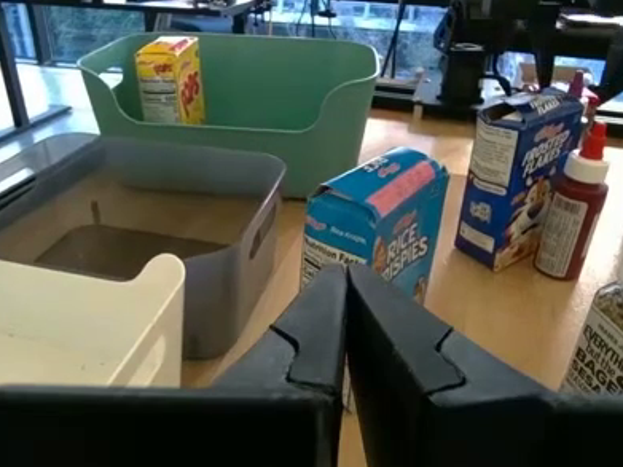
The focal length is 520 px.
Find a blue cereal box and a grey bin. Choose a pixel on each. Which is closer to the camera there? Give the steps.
Blue cereal box: pixel (528, 125), depth ≈ 34.6 cm
Grey bin: pixel (94, 201), depth ≈ 43.8 cm
Comparison: 34.6 < 43.8
Closer to the camera: blue cereal box
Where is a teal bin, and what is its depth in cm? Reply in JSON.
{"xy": [286, 85], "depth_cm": 59.3}
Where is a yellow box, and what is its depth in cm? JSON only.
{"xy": [169, 56], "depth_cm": 48.2}
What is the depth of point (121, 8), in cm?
191.8
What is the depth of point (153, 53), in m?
0.485
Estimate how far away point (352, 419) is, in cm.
27.6
